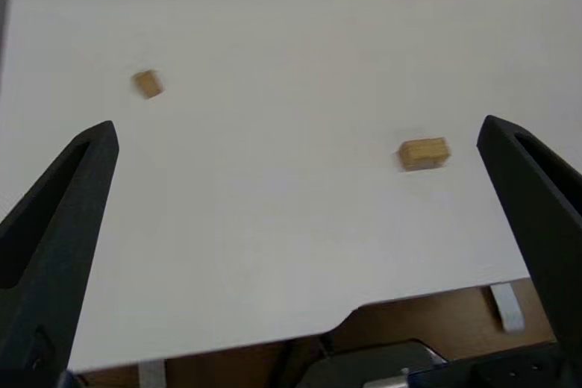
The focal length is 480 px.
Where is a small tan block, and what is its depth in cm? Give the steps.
Location: (423, 154)
Edges: (399, 157), (448, 151)
Size in the image = sqrt((448 - 399)^2 + (157 - 151)^2) = 49 px
Actual size ≈ 6.7 cm
Distance from the camera = focal length * actual size / size in the image = 480 * 6.7 / 49 = 65.6 cm
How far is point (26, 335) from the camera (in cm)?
7.1
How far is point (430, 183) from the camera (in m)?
0.673
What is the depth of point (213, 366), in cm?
116.9
